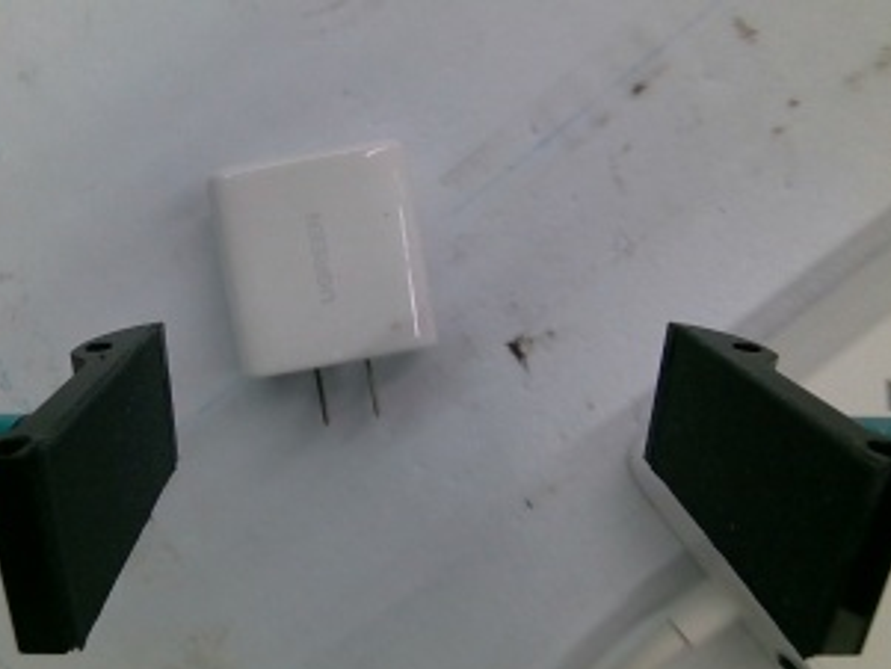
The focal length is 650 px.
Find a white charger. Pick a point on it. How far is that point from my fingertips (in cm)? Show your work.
Where the fingertips would meet: at (410, 398), depth ≈ 11.4 cm
White charger: at (327, 291), depth ≈ 14.5 cm
Forward = object depth − fingertip depth = 14.5 − 11.4 = 3.1 cm
Right of the fingertips ≈ -1.6 cm
Down from the fingertips ≈ -2.2 cm
Distance = √(forward² + right² + down²) = √(3.1² + (-1.6)² + (-2.2)²) = 4.1 cm
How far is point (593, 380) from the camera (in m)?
0.175
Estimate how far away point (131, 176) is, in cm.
17.0
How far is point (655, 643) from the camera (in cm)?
16.5
